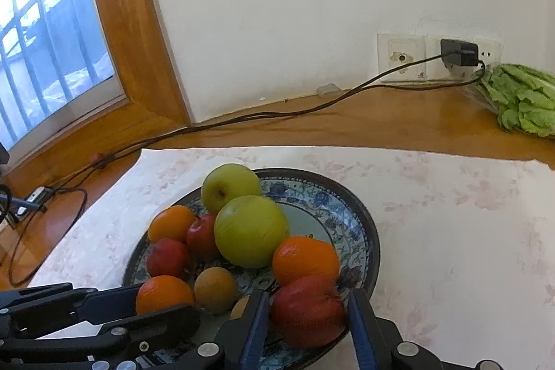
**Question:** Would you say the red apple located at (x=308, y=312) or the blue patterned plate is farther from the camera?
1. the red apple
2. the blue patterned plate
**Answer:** 2.

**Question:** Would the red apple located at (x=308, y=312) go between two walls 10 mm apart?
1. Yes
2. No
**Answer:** 2.

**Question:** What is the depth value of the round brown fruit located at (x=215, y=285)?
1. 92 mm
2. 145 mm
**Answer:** 2.

